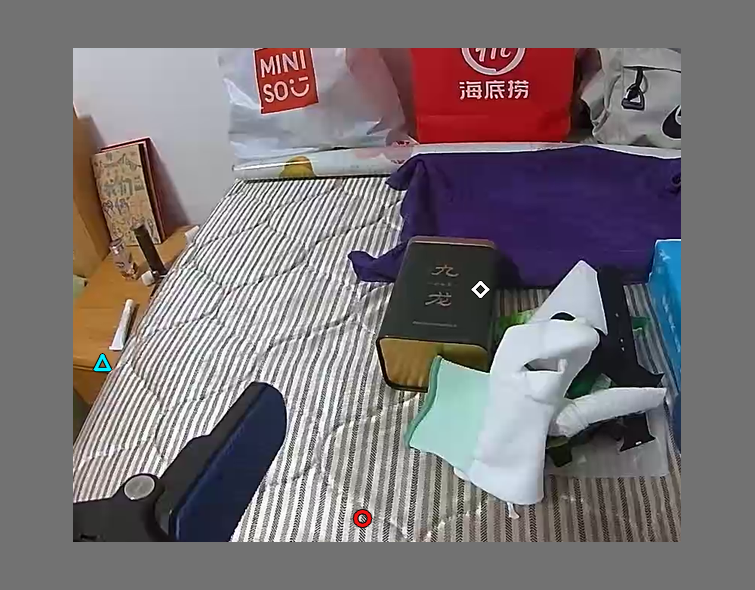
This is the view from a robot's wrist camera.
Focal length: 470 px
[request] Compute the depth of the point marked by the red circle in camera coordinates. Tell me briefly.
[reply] Estimated at 29.1cm.
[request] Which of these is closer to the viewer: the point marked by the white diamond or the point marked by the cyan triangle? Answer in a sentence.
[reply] It looks like the point marked by the white diamond is nearer.
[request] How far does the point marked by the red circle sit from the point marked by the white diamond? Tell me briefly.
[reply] Estimated: 19.0cm.
